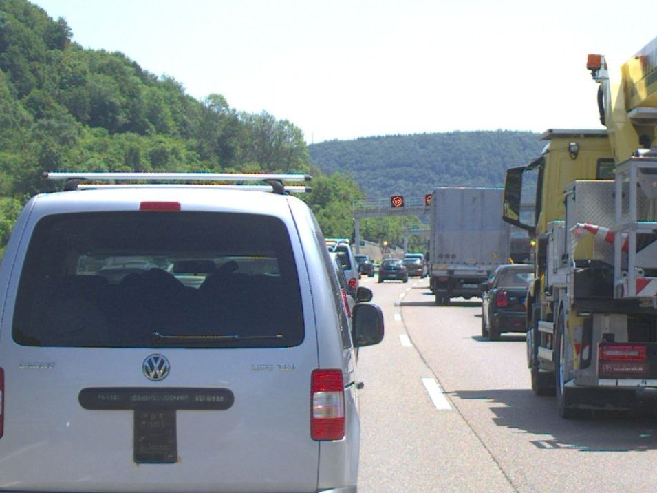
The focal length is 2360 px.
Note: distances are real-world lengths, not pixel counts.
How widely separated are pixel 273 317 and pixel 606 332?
1113 cm

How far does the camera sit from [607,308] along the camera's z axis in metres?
20.6

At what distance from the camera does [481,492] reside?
15.1 metres

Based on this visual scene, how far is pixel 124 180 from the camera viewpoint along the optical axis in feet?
34.9

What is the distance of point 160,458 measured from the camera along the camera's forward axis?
31.6 feet

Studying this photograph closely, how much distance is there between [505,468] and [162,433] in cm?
772

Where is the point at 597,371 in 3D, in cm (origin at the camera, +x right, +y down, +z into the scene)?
(241, 111, 2115)

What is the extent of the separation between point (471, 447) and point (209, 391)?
9.27 metres

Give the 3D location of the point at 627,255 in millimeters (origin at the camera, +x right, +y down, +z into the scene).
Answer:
(2739, 79, 21599)

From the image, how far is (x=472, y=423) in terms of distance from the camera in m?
21.5

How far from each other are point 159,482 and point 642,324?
466 inches

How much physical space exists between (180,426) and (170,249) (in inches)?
85.7

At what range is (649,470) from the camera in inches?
659

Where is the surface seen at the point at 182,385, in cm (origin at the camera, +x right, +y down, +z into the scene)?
(-60, 57, 964)

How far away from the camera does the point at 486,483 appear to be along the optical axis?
15.8 meters

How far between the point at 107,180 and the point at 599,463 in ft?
25.0

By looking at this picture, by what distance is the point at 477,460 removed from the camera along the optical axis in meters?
17.5

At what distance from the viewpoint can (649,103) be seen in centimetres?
2499
